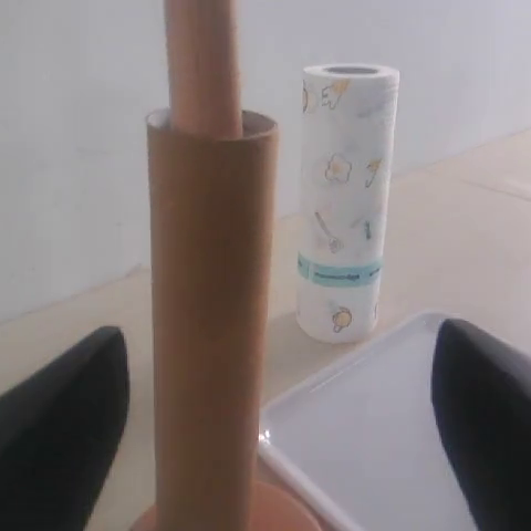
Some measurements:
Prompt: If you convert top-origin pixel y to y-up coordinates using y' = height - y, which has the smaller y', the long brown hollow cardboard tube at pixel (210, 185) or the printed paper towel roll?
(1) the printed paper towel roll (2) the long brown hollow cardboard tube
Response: 2

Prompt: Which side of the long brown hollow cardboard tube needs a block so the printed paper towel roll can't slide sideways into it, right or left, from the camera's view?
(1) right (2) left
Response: 1

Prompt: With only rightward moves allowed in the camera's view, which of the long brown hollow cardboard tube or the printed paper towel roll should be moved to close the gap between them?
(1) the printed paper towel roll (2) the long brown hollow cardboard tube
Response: 2

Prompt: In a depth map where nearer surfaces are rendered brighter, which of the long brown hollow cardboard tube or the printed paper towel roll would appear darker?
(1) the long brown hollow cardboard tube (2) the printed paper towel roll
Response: 2

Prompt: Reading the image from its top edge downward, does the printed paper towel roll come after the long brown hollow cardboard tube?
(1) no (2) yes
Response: 1

